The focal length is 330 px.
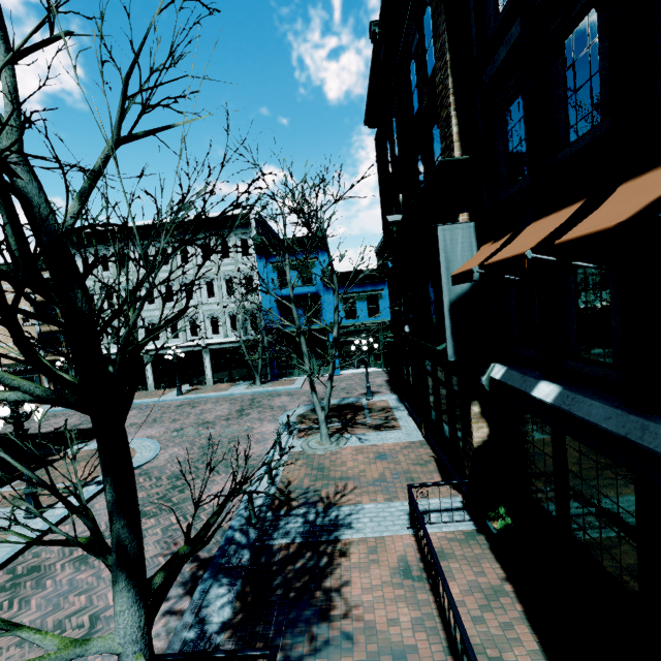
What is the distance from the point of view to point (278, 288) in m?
25.5

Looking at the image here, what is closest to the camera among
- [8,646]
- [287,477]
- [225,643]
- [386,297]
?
[225,643]

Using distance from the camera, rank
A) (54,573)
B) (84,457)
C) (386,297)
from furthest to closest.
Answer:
(386,297) > (84,457) > (54,573)

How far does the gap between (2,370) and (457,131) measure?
3830 cm

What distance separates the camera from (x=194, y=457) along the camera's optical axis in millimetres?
13367

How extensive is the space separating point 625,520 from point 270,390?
2076cm

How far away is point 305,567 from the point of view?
22.5 feet

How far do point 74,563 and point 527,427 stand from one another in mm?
10655

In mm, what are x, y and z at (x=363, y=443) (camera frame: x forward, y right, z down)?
(12648, 1245, 4328)

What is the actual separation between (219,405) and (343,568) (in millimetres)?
16141

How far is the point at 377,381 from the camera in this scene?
2312 centimetres

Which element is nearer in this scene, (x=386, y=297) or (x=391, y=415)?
(x=391, y=415)

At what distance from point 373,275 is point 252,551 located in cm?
2118

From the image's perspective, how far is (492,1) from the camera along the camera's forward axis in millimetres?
6199

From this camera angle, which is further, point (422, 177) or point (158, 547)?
point (422, 177)

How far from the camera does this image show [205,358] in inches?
1068

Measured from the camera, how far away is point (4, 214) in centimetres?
230

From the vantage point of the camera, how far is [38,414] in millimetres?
9617

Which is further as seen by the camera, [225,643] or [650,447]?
[225,643]

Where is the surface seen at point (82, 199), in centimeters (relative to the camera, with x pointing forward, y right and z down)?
(290, -218, -115)

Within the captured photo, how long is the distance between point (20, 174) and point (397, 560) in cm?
825

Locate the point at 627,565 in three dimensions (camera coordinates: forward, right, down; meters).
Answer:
(4.29, 3.85, 3.05)

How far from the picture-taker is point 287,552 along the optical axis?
7.35 metres
